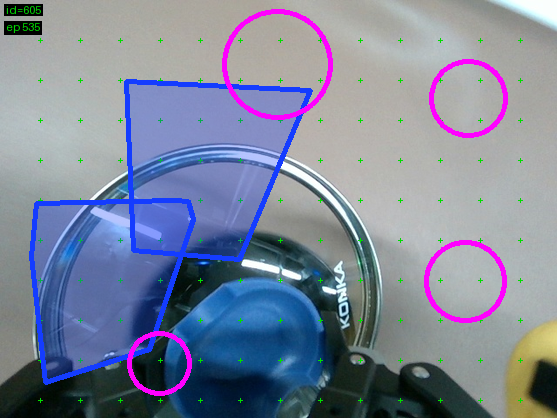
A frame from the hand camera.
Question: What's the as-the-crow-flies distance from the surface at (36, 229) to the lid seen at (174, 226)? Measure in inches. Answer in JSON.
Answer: {"result_in": 5}

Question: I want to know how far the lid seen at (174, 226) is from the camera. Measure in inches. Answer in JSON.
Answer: {"result_in": 12}

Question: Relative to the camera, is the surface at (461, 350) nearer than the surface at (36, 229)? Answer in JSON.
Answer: {"result": false}

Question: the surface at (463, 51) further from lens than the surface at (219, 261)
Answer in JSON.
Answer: {"result": true}

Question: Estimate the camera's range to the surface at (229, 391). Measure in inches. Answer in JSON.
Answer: {"result_in": 5}

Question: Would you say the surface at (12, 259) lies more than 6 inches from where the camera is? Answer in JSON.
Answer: {"result": true}

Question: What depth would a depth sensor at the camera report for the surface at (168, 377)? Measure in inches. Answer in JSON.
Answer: {"result_in": 5}

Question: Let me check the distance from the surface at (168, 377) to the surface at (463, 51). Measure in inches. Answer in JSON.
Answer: {"result_in": 17}

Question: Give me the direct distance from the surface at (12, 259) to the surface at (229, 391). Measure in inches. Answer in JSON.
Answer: {"result_in": 11}

